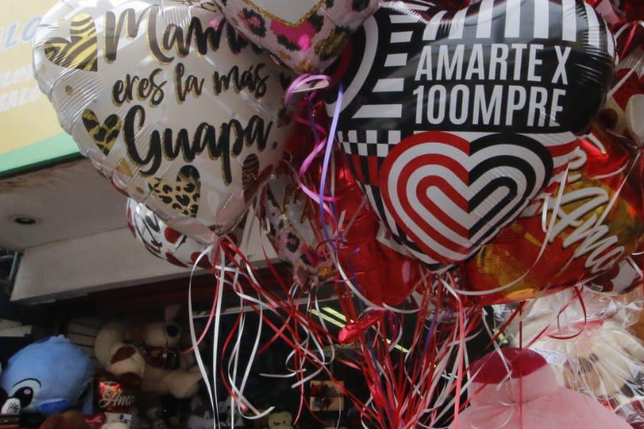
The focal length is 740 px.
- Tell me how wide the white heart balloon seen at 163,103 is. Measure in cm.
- The breadth of the white heart balloon seen at 163,103 is about 38 cm.
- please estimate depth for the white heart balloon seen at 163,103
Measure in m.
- The camera sees the white heart balloon seen at 163,103 at a depth of 1.02 m.
